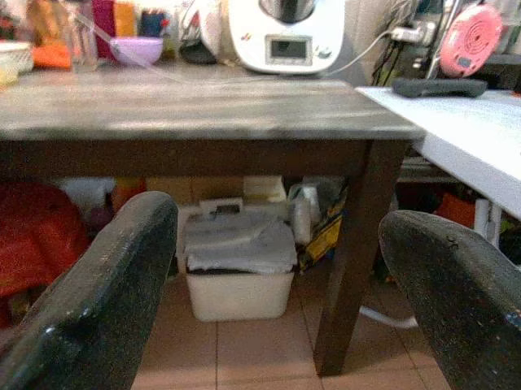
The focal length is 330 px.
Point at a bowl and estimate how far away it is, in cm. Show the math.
Pixel: (133, 50)
Edge pixels: (111, 51), (161, 51)
Size in pixels = 161 - 111 = 50 px
True size ~ 12.2 cm
Depth = focal length * true size / size in pixels = 330 * 12.2 / 50 = 80.5 cm
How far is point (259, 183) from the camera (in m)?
1.07
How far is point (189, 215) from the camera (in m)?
1.02
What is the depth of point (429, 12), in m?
0.84
